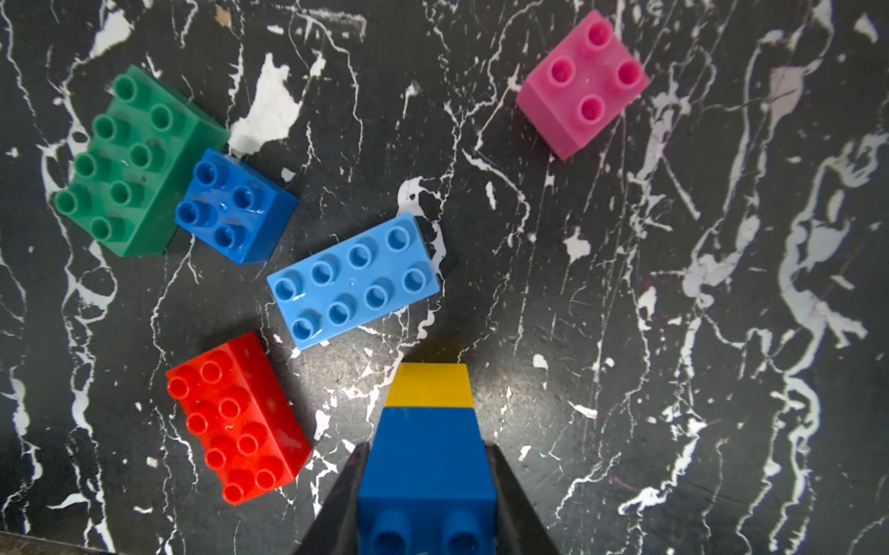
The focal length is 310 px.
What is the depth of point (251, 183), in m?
0.120
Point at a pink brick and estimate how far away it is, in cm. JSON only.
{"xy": [588, 79], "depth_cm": 11.3}
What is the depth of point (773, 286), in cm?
13.6
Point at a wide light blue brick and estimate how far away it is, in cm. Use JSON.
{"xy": [372, 274], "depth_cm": 12.4}
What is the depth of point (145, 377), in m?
0.153
